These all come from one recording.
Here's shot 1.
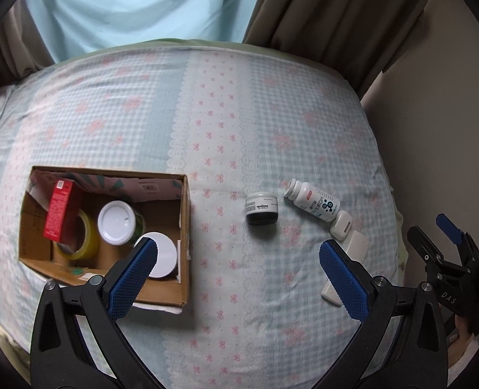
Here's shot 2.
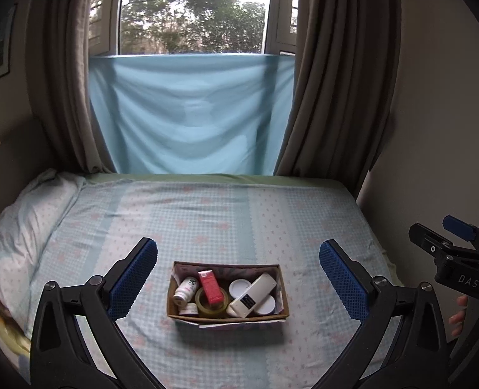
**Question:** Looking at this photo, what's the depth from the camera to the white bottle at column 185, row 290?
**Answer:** 48.8 cm.

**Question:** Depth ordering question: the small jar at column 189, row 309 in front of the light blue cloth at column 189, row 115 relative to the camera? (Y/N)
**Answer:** Y.

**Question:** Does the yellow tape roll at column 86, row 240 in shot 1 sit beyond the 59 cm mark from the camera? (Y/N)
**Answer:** N.

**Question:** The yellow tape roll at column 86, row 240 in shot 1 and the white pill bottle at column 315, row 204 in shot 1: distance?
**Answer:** 41.1 cm.

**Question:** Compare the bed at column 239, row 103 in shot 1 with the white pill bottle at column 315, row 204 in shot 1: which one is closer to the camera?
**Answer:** The white pill bottle.

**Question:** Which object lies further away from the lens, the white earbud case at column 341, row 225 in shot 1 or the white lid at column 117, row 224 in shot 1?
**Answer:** The white earbud case.

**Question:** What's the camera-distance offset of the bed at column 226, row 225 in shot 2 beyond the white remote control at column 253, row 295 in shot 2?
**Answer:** 27.0 cm.

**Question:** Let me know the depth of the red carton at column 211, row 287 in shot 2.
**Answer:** 50.0 cm.

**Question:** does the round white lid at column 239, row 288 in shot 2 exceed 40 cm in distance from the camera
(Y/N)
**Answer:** Y.

